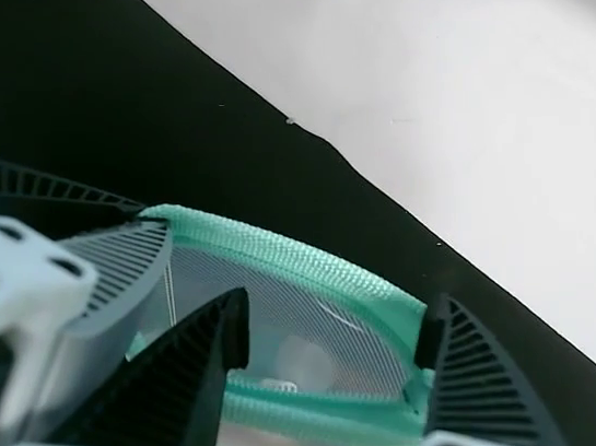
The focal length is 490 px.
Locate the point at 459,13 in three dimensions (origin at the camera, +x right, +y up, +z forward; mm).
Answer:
(84, 109, 260)

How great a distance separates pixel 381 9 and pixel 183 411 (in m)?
0.24

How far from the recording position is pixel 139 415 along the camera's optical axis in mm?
89

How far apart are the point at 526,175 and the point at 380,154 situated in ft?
0.26

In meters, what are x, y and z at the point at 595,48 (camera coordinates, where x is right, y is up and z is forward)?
(0.149, 0.088, 0.252)

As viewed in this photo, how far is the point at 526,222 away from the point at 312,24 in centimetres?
16.0

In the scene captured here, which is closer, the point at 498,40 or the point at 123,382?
the point at 123,382

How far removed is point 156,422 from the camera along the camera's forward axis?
0.09 metres

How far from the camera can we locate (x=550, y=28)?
0.830 ft

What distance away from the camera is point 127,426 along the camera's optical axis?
0.284 ft

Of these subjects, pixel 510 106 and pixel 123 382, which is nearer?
pixel 123 382

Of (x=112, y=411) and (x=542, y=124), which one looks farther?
(x=542, y=124)

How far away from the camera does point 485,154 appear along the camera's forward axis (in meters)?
0.27

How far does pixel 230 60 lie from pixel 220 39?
14 millimetres

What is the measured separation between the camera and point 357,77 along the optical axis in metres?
0.28

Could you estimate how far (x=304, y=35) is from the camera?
0.924 ft

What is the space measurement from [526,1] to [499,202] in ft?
0.34

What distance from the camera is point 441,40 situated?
26.6 cm

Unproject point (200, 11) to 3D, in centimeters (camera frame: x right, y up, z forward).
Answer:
(-5.7, 12.5, 29.3)

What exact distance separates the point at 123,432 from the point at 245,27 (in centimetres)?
25.2

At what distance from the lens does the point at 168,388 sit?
9.6 cm
